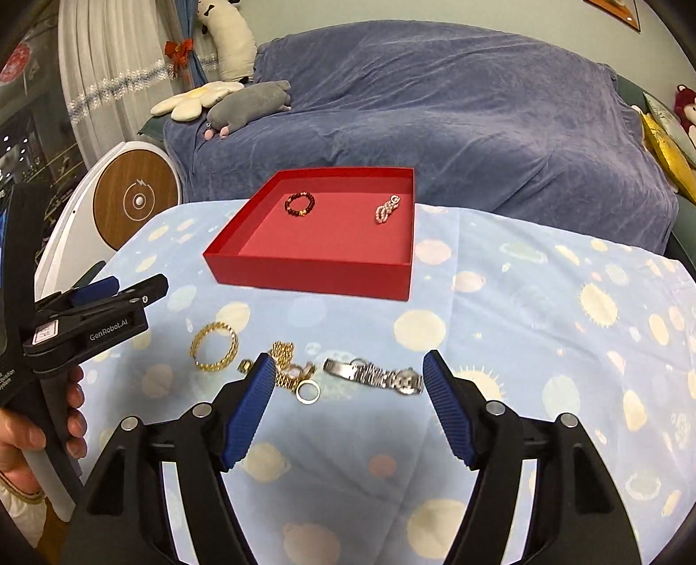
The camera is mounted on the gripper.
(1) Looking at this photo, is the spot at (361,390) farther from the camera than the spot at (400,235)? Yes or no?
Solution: no
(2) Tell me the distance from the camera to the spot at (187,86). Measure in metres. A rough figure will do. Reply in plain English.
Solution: Along the camera's viewing axis, the spot at (187,86) is 1.12 meters out.
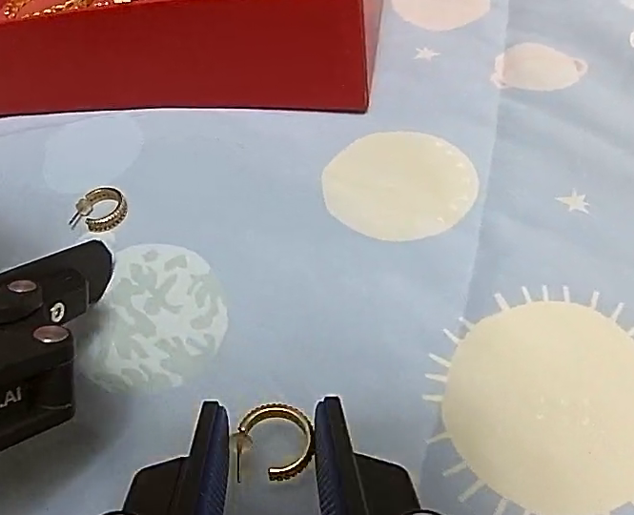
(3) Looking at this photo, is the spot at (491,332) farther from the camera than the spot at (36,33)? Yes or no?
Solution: no
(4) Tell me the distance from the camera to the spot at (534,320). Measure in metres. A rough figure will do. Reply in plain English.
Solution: Along the camera's viewing axis, the spot at (534,320) is 0.15 meters out.
